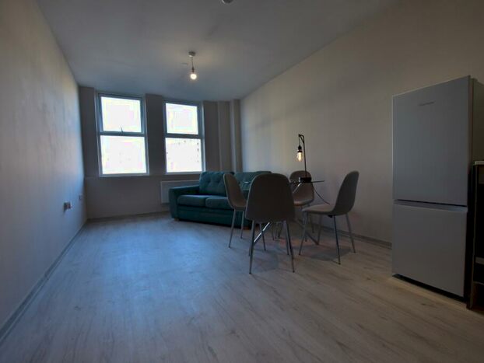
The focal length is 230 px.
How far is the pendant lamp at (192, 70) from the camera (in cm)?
325.6
